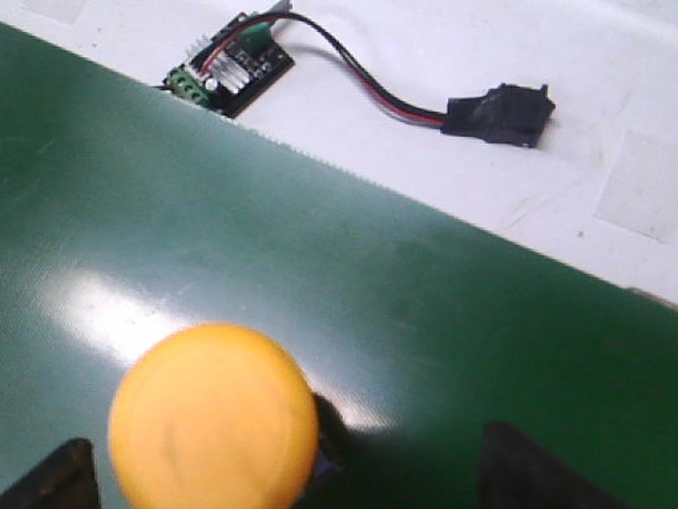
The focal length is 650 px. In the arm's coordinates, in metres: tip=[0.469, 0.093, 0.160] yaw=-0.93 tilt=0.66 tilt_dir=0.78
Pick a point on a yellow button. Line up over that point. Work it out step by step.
Yellow button: at (213, 424)
Going straight down, the gripper lands at: (298, 483)
Gap right in the image ≈ -0.013 m
Gap up in the image ≈ 0.009 m
Image right, in the arm's axes = (cos(yaw), sin(yaw)) = (cos(-0.93), sin(-0.93)) = (0.598, -0.802)
Image up, in the arm's axes = (-sin(yaw), cos(yaw)) = (0.802, 0.598)
Move = gap right × image right + gap up × image up = -0.013 × (0.598, -0.802) + 0.009 × (0.802, 0.598) = (-0.001, 0.016) m
Target = tip + move = (0.469, 0.093) + (-0.001, 0.016) = (0.468, 0.109) m
Distance to move = √((-0.001)² + 0.016²) = 0.016 m
Lined up already (within 0.02 m)? 0.016 < 0.02, so yes
